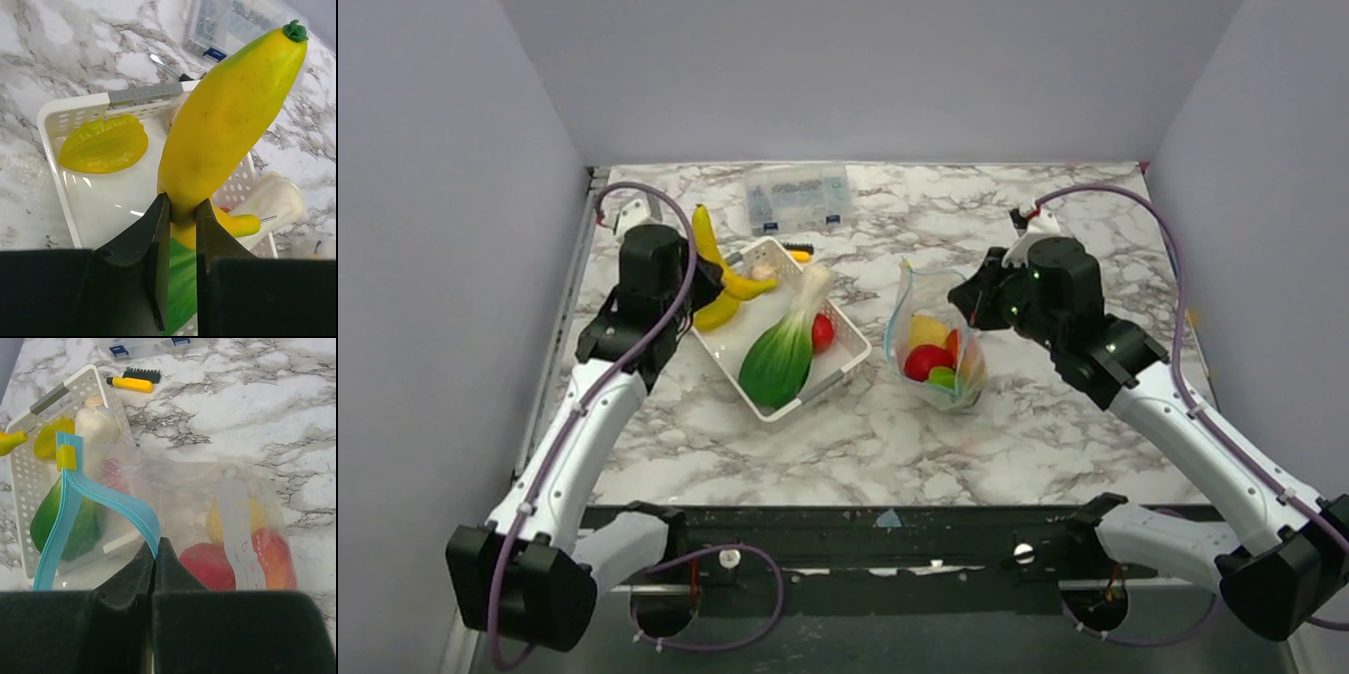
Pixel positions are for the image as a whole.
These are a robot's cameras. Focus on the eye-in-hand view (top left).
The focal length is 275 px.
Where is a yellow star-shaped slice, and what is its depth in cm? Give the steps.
Location: (104, 143)
Endpoints: (59, 155), (147, 137)
Apparent span = sqrt((147 - 59)^2 + (155 - 137)^2) = 90 px
True span: about 9.4 cm
Distance from the camera = focal length * true span / apparent span = 275 * 9.4 / 90 = 28.7 cm
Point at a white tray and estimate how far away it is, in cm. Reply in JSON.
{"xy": [54, 164], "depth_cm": 23.6}
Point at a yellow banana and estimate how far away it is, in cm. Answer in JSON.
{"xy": [231, 119], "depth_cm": 10.1}
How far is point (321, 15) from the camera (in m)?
0.497
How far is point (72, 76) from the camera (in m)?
0.319
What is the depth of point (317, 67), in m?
0.529
